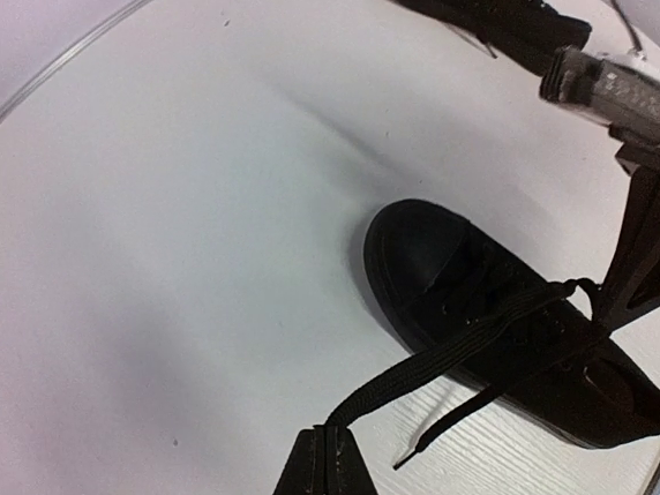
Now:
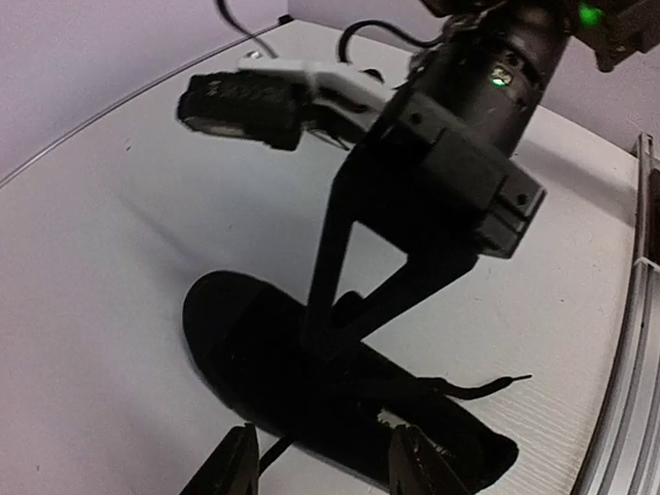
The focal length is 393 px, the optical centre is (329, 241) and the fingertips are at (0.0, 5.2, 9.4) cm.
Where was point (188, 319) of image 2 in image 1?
[386, 253]
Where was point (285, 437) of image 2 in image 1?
[485, 391]
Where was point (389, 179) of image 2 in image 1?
out of view
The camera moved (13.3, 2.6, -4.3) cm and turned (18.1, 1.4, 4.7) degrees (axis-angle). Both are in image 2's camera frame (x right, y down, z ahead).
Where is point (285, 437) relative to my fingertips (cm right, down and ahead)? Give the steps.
Same point in image 1: (485, 391)
Lens distortion: too large to triangulate
Depth by eye ≈ 23.4 cm
Right of the camera ≈ -2.9 cm
Down from the camera ≈ 12.8 cm
Offset = (right, down, depth) - fingertips = (-2.9, 12.8, 23.4) - (0.0, 5.2, 9.4) = (-2.9, 7.6, 14.0) cm
Would the fingertips close on that exact spot? no
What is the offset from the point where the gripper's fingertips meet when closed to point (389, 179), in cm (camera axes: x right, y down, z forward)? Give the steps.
Same point in image 1: out of view, so can't triangulate
Depth by eye ≈ 13.6 cm
Right of the camera = (x - centre x) · depth / focal length = (389 - 329) · 13.6 / 393 = 2.1 cm
Down from the camera = (y - centre y) · depth / focal length = (179 - 241) · 13.6 / 393 = -2.1 cm
Offset = (right, down, depth) - fingertips = (2.1, -2.1, 13.6) - (0.0, 5.2, 9.4) = (2.1, -7.3, 4.2) cm
Would the fingertips close on that exact spot? no
